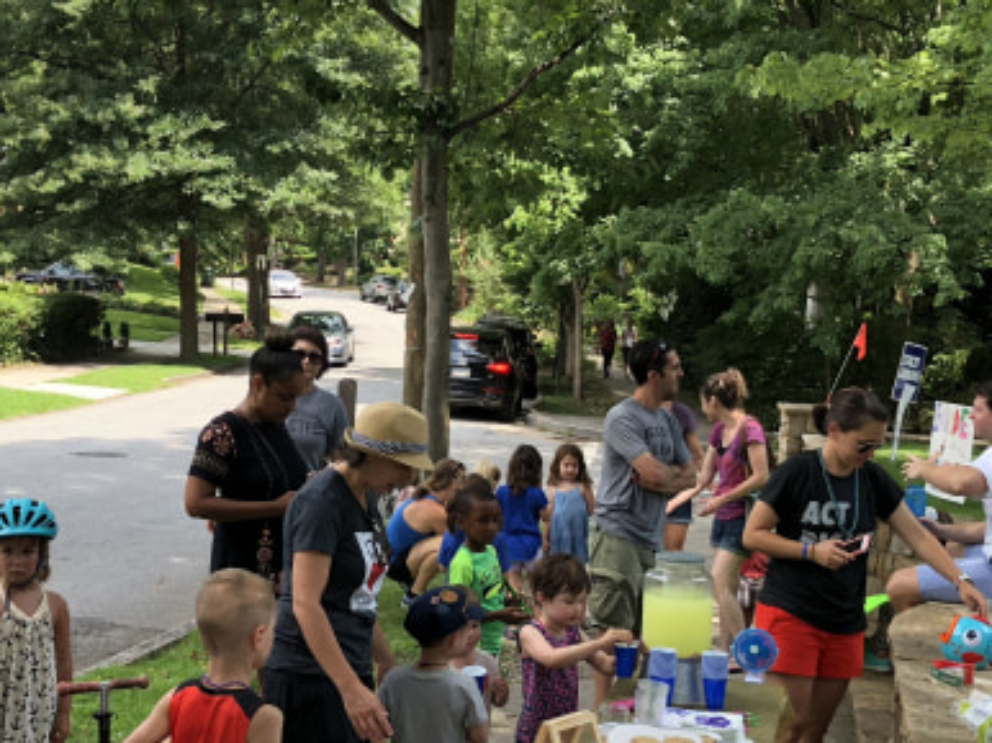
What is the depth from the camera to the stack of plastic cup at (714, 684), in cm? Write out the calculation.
Edge pixels: (714, 649), (714, 710)
Actual size parallel to the image plane ~ 24.3 cm
Apparent size = 710 - 649 = 61 px
Focal length ~ 1370 px
Depth = focal length * actual size / apparent size = 1370 * 24.3 / 61 = 545.8 cm
